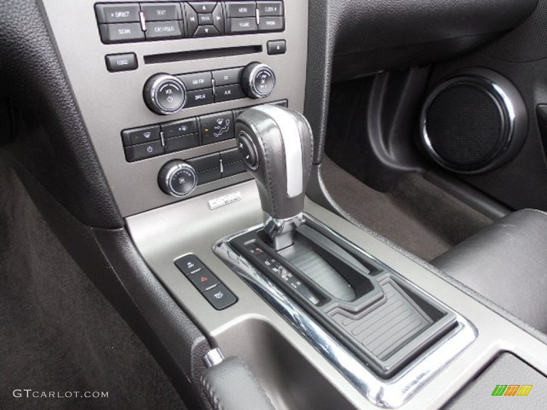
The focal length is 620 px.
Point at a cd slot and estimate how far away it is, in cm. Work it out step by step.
Location: (201, 54)
Opposite edges: (144, 60), (261, 48)
Size in pixels = sqrt((261 - 144)^2 + (60 - 48)^2) = 118 px
True size ≈ 11.7 cm
Distance from the camera = focal length * true size / size in pixels = 620 * 11.7 / 118 = 61.5 cm
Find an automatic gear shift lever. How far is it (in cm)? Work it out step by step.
Location: (277, 165)
Opposite edges: (270, 106), (288, 245)
Size in pixels = sqrt((288 - 270)^2 + (245 - 106)^2) = 140 px
True size ≈ 12.8 cm
Distance from the camera = focal length * true size / size in pixels = 620 * 12.8 / 140 = 56.7 cm
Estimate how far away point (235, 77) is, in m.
0.65
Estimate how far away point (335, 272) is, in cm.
62.6
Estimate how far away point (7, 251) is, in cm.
93.5
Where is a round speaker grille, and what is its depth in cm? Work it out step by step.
Location: (470, 123)
Opposite edges: (435, 160), (509, 83)
Size in pixels = sqrt((509 - 435)^2 + (160 - 83)^2) = 107 px
True size ≈ 19.6 cm
Distance from the camera = focal length * true size / size in pixels = 620 * 19.6 / 107 = 113.6 cm
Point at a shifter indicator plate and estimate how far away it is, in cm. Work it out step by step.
Location: (282, 273)
Opposite edges: (247, 244), (318, 302)
Size in pixels = sqrt((318 - 247)^2 + (302 - 244)^2) = 92 px
True size ≈ 9.0 cm
Distance from the camera = focal length * true size / size in pixels = 620 * 9.0 / 92 = 60.7 cm
